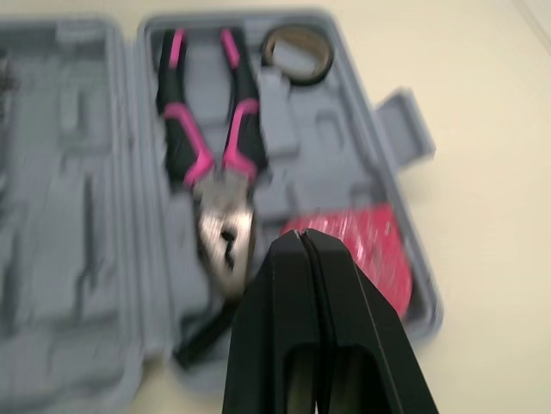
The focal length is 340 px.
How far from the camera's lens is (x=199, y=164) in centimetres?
16.1

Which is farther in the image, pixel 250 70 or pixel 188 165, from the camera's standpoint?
pixel 250 70

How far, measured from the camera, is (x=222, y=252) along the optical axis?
0.150 meters

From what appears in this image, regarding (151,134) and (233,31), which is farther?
(233,31)

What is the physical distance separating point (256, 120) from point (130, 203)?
7.6cm

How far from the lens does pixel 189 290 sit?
14.1 cm

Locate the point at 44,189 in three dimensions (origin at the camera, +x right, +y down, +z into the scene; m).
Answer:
(-0.111, -0.010, 0.161)

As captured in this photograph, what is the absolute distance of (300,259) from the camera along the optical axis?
75mm

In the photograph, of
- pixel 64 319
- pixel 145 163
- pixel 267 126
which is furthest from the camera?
pixel 267 126

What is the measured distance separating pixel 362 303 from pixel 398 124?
13.5 cm

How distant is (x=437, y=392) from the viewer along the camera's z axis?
0.156 metres

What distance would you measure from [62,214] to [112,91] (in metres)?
0.065

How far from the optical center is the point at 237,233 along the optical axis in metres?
0.154

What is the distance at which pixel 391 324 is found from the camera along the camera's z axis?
0.062m

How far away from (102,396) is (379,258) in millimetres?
122

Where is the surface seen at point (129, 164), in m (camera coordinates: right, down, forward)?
(-0.068, -0.021, 0.155)

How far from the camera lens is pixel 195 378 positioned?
127mm

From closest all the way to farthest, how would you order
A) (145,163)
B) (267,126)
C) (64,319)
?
(64,319)
(145,163)
(267,126)

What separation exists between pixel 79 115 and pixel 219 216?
93mm

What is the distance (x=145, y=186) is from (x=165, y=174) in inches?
0.48

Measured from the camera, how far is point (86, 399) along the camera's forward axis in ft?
0.391

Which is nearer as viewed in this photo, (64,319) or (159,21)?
(64,319)

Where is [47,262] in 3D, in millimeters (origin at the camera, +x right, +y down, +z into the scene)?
(-94, 21, 137)
